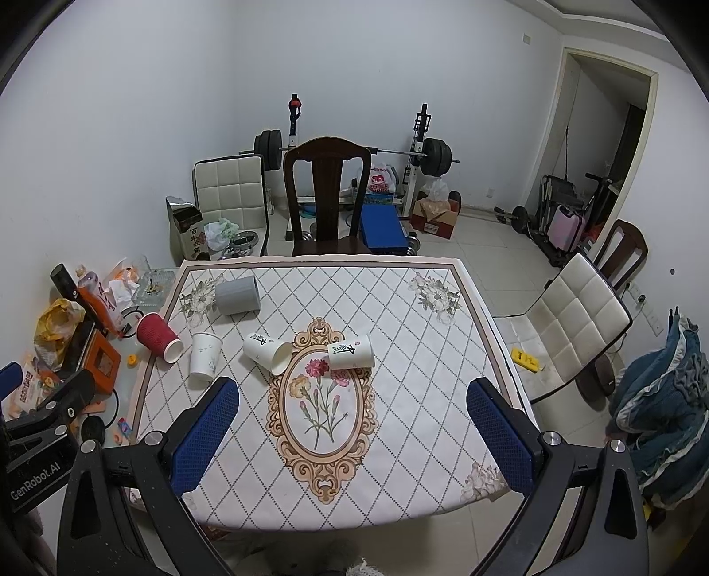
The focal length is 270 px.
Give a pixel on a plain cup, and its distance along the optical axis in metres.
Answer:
(204, 357), 0.489 metres

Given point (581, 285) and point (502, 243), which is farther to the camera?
point (502, 243)

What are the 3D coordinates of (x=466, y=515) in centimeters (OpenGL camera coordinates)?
(49.5, -92.8, -82.8)

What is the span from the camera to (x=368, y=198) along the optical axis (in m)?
2.06

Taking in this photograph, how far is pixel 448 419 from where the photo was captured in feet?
1.63

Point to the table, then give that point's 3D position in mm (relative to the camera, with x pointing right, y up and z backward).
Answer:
(398, 486), at (83, -331, -401)

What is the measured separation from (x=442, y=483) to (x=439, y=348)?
311 millimetres

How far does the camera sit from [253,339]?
1.734 ft

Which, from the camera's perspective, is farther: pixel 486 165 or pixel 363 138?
pixel 486 165

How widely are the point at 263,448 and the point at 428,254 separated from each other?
6.205 feet

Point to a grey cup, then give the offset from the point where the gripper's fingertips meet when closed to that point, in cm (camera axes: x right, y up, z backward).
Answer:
[237,294], offset (-26.6, 5.0, -46.4)

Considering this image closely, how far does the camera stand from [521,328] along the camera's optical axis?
1043mm

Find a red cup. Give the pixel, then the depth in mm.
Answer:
[158,337], 493 mm

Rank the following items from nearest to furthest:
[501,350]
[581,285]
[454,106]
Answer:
[501,350] < [581,285] < [454,106]

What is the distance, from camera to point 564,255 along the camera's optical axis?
7.029ft

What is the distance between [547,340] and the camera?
3.186ft

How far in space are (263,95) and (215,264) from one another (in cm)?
173.4

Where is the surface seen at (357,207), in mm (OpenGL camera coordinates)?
(27, 475, -1340)

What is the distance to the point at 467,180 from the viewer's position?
2402mm

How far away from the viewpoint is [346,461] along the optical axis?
432 millimetres

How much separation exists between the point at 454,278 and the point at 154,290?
90.8cm
